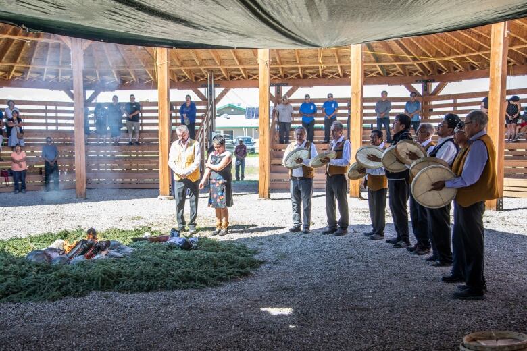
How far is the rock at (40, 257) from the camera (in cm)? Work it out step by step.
Endpoints: (25, 257), (51, 258)
Physical size ~ 27.6 cm
Size in the image = sqrt((51 - 25)**2 + (258 - 257)**2) = 26 px
Focal length ~ 470 px
Distance = focal length * physical size / size in the image = 470 * 27.6 / 26 = 498.9 cm
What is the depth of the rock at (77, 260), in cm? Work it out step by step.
Endpoints: (70, 263), (84, 256)
Physical size ~ 16.5 cm
Size in the image = sqrt((84 - 70)**2 + (263 - 256)**2) = 16 px
Distance = focal length * physical size / size in the image = 470 * 16.5 / 16 = 484.7 cm
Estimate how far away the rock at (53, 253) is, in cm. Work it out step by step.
Endpoints: (41, 250), (61, 250)
Physical size ~ 21.9 cm
Size in the image = 61 - 41 = 20 px
Distance = focal length * physical size / size in the image = 470 * 21.9 / 20 = 514.6 cm
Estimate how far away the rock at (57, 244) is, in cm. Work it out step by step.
Endpoints: (48, 246), (63, 248)
Physical size ~ 18.6 cm
Size in the image = sqrt((63 - 48)**2 + (248 - 246)**2) = 15 px
Distance = focal length * physical size / size in the image = 470 * 18.6 / 15 = 582.8 cm
